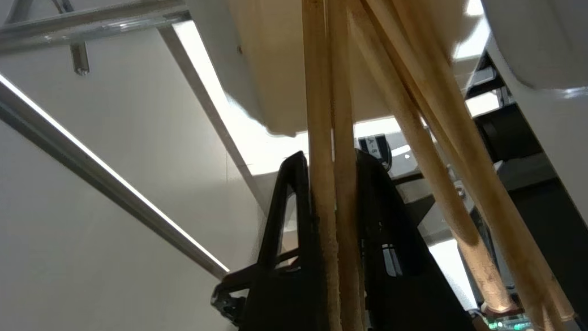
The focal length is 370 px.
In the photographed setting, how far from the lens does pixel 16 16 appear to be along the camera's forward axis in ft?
1.16

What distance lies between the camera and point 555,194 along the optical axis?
0.29 metres

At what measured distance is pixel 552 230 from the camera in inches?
11.16

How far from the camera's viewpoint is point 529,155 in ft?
1.05

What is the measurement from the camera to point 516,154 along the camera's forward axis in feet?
1.10

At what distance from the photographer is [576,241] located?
0.27 metres

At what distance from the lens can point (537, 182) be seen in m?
0.30
